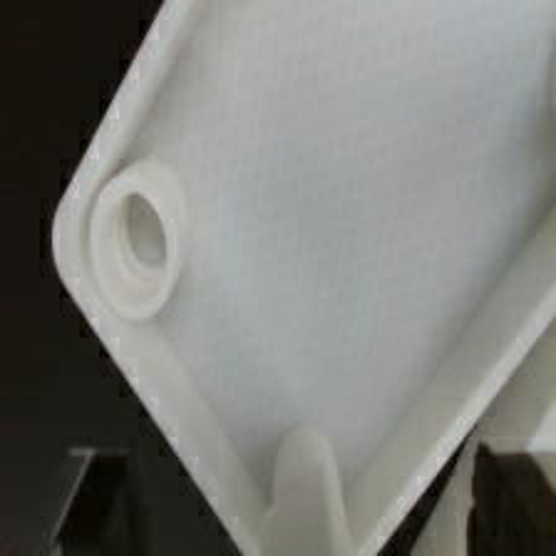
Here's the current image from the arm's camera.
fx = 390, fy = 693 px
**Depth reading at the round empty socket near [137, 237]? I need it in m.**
The z-distance from the camera to the round empty socket near [137, 237] is 0.178 m.

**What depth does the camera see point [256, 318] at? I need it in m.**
Relative to the camera, point [256, 318] sits at a depth of 0.187 m.

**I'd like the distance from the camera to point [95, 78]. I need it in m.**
The camera is separated from point [95, 78] by 0.169 m.

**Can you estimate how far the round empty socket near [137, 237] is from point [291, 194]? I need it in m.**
The Euclidean distance from point [291, 194] to the round empty socket near [137, 237] measures 0.071 m.

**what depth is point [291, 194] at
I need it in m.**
From where the picture was taken, point [291, 194] is about 0.178 m away.

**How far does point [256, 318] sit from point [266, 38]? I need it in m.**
The Euclidean distance from point [266, 38] to point [256, 318] measures 0.072 m.

